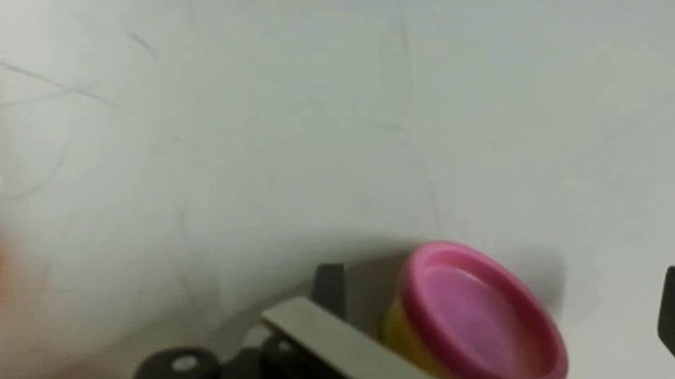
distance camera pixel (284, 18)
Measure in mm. around 182 millimeters
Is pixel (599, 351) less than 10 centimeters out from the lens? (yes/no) no
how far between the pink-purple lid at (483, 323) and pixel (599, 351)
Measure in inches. around 2.2 inches
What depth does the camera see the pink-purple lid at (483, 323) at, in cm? around 16.6 centimeters
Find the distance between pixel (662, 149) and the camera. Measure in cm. around 16.9 centimeters
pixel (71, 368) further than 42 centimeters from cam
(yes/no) no
